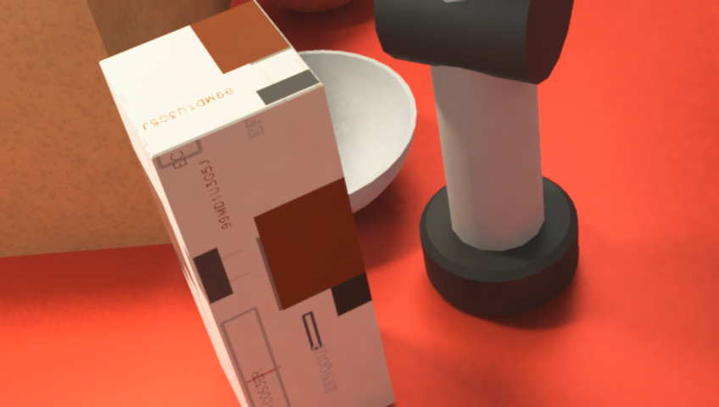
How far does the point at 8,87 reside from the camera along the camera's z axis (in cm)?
57.3

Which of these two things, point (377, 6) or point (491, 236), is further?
point (491, 236)

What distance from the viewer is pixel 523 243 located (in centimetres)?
56.2

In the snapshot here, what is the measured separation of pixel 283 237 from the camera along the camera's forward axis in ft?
1.455

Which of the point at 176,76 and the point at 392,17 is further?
the point at 392,17

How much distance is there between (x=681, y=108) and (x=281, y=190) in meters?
0.337

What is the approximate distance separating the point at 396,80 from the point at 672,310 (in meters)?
0.214

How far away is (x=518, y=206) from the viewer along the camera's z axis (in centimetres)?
54.2

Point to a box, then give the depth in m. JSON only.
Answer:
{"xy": [256, 209], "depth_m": 0.427}

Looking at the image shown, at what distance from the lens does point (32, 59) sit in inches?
22.01

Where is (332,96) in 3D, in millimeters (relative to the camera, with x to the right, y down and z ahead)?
(-17, -69, 697)

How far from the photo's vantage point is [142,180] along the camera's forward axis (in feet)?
2.025

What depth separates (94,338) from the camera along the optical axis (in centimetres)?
60.9

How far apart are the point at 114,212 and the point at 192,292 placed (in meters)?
0.132

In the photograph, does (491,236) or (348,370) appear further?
(491,236)

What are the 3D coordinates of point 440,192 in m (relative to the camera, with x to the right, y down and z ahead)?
(0.045, -0.006, 0.599)

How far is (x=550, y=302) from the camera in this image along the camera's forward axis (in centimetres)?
57.7

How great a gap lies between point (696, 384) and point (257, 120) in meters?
0.265
